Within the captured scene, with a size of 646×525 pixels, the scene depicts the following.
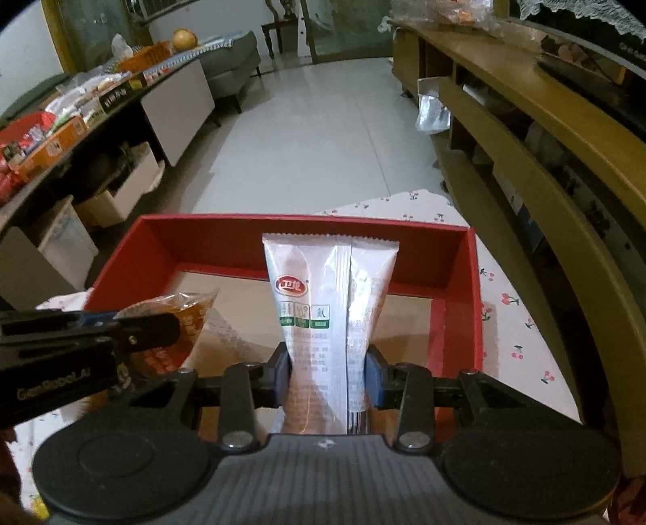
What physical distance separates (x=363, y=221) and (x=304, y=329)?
92mm

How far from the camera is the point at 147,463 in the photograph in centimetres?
4.2

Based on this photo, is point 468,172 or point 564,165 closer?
point 564,165

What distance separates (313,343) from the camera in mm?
131

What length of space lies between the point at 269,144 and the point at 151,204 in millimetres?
487

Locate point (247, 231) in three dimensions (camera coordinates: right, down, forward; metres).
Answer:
(-0.060, -0.039, 0.225)

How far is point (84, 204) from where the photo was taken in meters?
0.570

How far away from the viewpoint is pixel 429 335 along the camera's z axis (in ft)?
0.684

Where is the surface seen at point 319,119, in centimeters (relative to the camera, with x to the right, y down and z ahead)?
(-2.3, -66.9, 112.2)

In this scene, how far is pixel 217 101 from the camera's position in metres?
1.331

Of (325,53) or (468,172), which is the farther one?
(325,53)

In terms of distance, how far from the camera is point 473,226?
1.569ft

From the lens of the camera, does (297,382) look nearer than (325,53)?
Yes

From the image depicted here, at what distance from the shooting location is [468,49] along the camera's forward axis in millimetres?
381

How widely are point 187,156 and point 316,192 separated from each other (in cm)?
69.0

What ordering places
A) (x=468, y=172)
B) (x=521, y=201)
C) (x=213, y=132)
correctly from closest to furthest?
(x=521, y=201) < (x=468, y=172) < (x=213, y=132)

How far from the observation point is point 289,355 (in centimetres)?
12.9

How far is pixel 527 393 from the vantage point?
17.1cm

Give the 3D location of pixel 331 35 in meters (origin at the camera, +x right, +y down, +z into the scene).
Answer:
(0.049, -1.930, 1.780)

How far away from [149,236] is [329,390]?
0.232 metres

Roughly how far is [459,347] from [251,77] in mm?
2449

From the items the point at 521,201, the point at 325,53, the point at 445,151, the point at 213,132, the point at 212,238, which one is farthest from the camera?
the point at 325,53

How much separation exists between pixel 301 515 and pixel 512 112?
49.1cm
